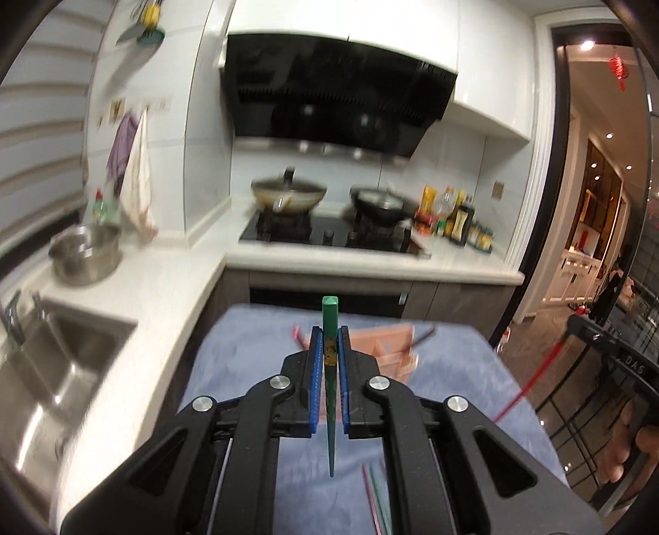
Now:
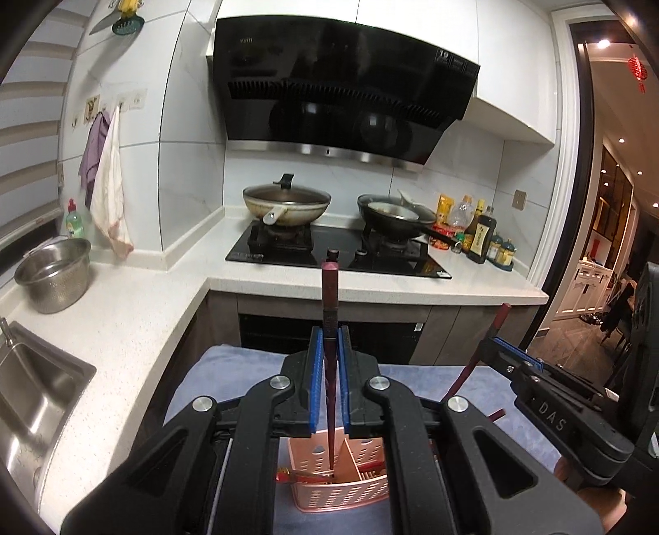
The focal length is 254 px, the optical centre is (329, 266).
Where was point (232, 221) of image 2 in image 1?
[239, 209]
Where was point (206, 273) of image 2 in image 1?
[222, 252]
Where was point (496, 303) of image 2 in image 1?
[474, 281]
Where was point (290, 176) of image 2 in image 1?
[292, 169]
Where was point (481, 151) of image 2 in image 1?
[463, 147]
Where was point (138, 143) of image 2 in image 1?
[164, 140]
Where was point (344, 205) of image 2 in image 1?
[338, 195]
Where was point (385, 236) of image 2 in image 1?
[374, 222]
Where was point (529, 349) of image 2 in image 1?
[515, 331]
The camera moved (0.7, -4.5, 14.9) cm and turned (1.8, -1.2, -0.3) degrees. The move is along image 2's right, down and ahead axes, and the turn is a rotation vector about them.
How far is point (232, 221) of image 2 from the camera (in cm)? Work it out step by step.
Match in image 1: (239, 209)
Lens distortion: too large to triangulate
Depth by eye: about 109.8 cm
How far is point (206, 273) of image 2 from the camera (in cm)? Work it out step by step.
Match in image 1: (222, 252)
Lens distortion: too large to triangulate
Depth by eye: about 64.7 cm
